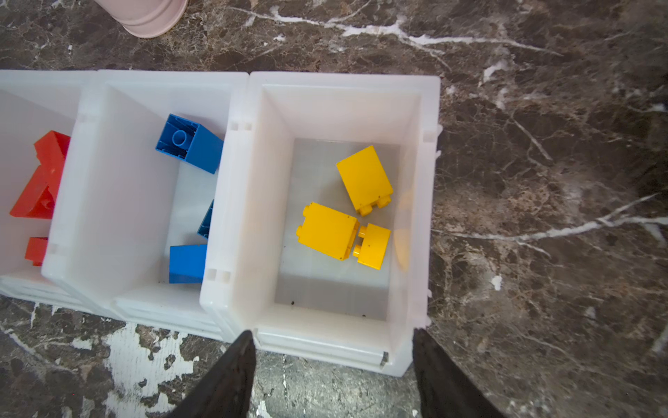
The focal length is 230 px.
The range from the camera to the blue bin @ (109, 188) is 0.178 m.
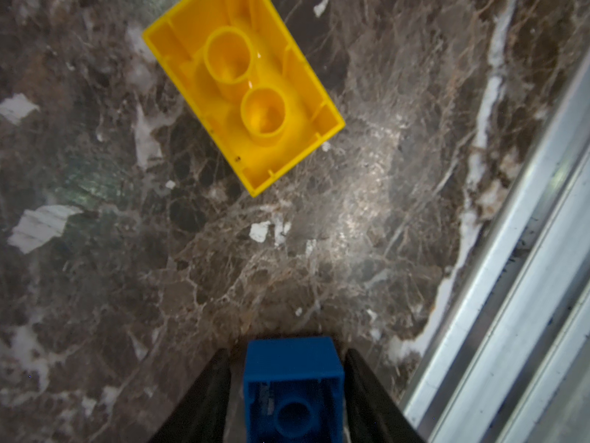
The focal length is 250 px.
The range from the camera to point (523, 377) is 0.112 m.
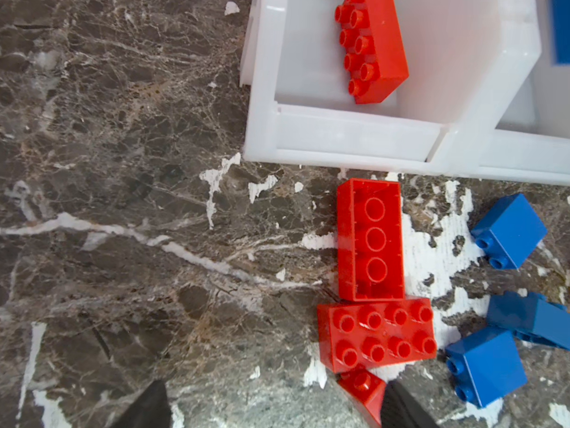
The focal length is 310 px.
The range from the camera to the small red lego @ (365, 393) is 0.161 m.
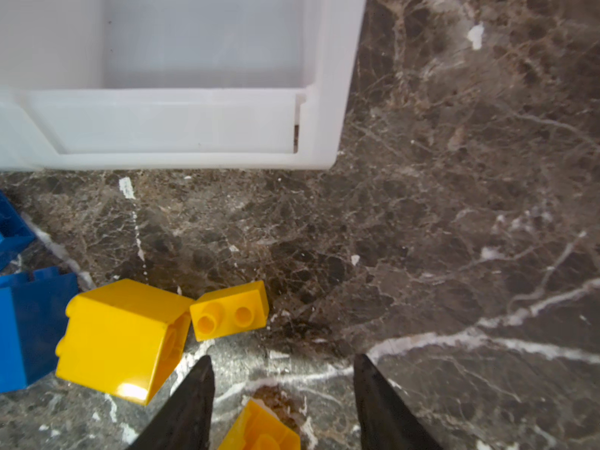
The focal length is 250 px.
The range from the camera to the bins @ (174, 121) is 0.085 m.
